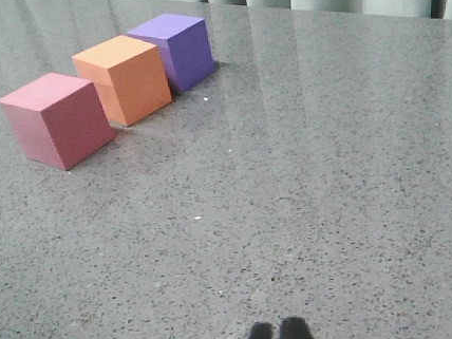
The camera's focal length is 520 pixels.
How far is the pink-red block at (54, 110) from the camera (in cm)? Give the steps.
True span ≈ 8.4 cm
Edges: (38, 78), (81, 160)
Span in the image = √((81 - 38)² + (160 - 78)²) = 93 px
Depth = focal length × true span / span in the image = 520 × 8.4 / 93 = 47.0 cm
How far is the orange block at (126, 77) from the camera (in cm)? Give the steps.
True span ≈ 8.0 cm
Edges: (108, 40), (145, 115)
Span in the image = √((145 - 108)² + (115 - 40)²) = 84 px
Depth = focal length × true span / span in the image = 520 × 8.0 / 84 = 49.5 cm
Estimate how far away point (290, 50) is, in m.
0.61
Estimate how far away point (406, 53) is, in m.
0.57
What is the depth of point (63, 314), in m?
0.33
